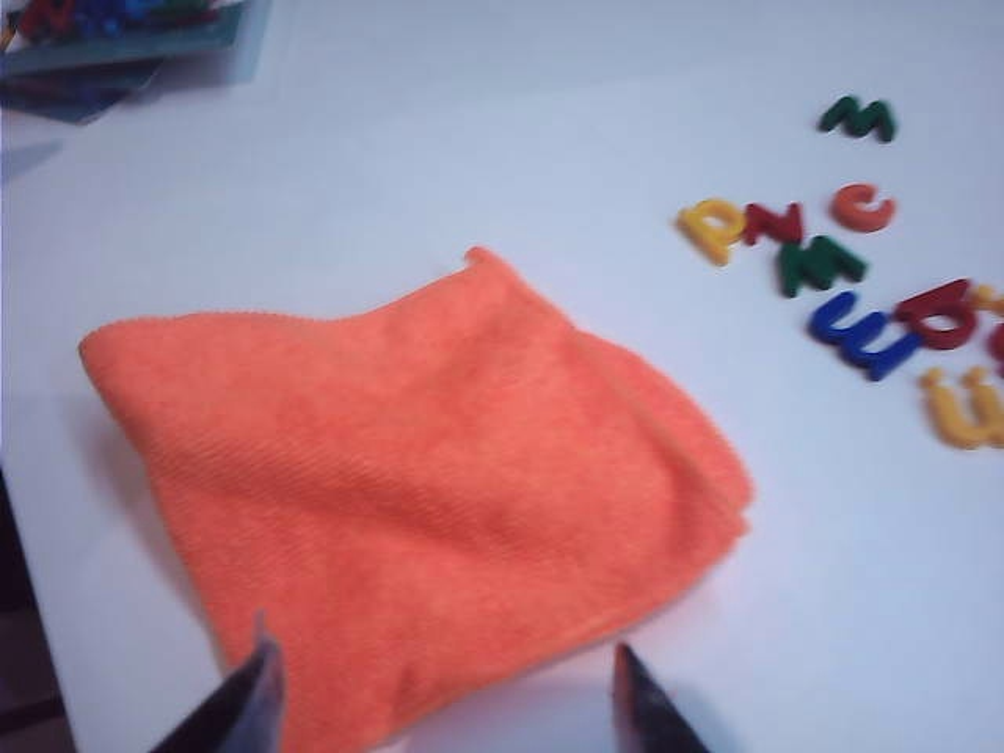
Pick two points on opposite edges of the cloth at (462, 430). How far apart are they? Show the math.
True size ≈ 15.7 cm
Opposite edges: (184, 561), (631, 352)
Size in the image = √((631 − 184)² + (561 − 352)²) = 493 px
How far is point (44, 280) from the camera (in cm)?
31.7
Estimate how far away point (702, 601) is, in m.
0.211
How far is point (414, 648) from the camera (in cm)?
19.0
